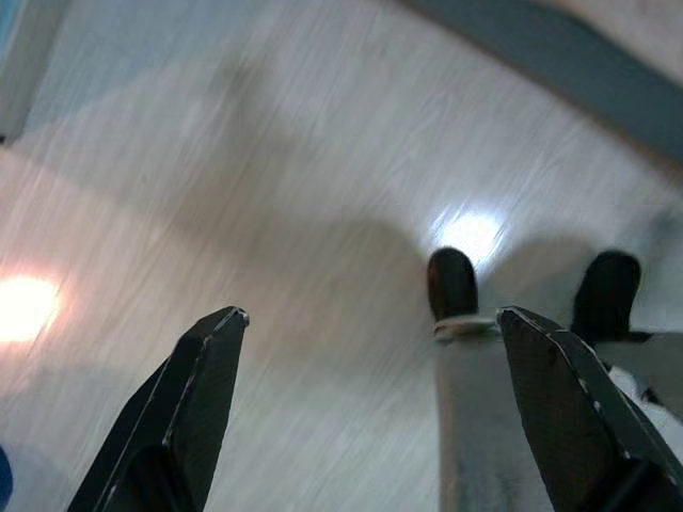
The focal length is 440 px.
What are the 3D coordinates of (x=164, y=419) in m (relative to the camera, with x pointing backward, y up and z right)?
(-0.069, -0.026, -0.028)

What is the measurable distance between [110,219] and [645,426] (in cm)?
74.8

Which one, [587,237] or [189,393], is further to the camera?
[587,237]

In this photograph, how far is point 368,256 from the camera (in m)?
0.641

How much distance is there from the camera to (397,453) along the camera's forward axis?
0.672m

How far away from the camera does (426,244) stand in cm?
62.9

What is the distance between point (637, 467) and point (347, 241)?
58.1 centimetres

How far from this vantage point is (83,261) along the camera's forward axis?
697 millimetres

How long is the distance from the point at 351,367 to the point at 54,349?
0.498 metres

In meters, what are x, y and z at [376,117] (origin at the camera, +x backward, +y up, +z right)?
(-0.623, 0.194, 0.046)

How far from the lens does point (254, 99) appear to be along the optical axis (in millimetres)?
645

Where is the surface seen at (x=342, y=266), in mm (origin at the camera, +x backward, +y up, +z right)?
(-645, -19, -3)

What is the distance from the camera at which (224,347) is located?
0.310 ft

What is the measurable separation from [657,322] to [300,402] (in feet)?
1.729

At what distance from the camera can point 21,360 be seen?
72.9 centimetres

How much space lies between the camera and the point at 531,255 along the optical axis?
61.6cm

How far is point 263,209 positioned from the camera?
65.3cm

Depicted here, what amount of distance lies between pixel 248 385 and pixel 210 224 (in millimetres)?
257

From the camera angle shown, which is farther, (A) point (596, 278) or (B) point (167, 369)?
(A) point (596, 278)

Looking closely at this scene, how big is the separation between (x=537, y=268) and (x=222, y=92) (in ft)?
1.733
